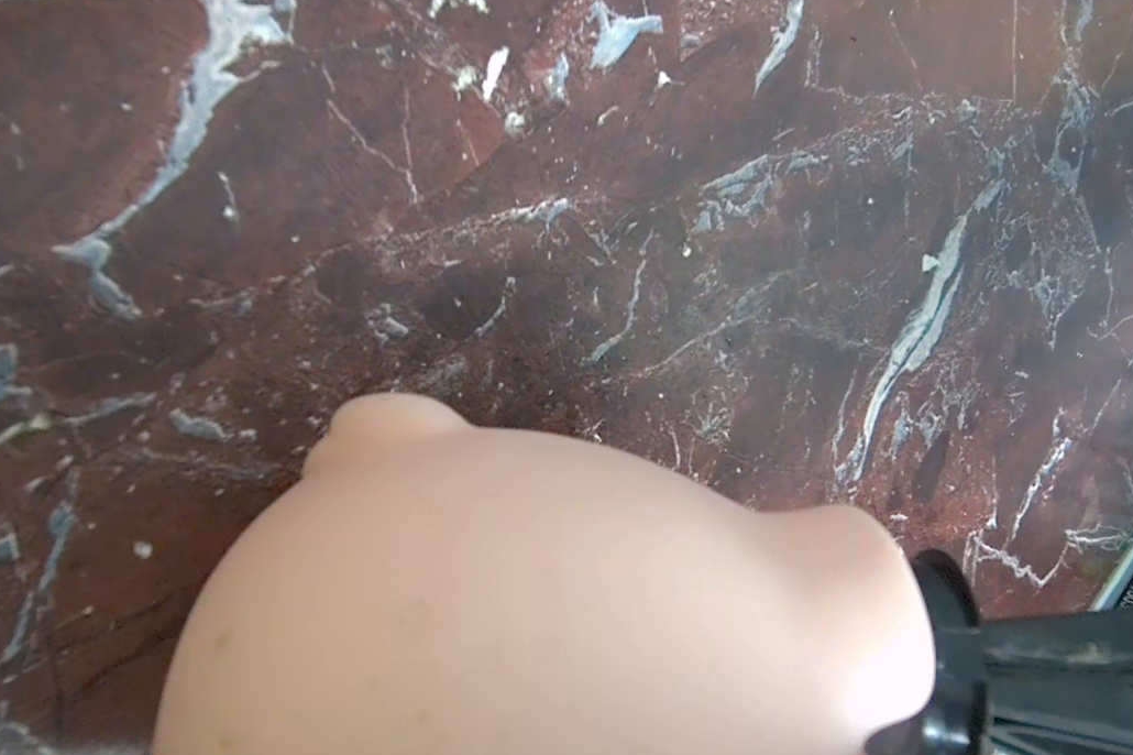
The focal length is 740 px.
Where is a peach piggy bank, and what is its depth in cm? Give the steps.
Pixel: (536, 682)
Edges: (160, 715), (867, 736)
Size in the image = sqrt((867 - 160)^2 + (736 - 715)^2) = 707 px
Physical size ≈ 8.3 cm
Distance from the camera = focal length * physical size / size in the image = 740 * 8.3 / 707 = 8.7 cm
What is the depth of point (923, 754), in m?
0.103
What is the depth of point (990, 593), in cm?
29.9
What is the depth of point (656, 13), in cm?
18.9
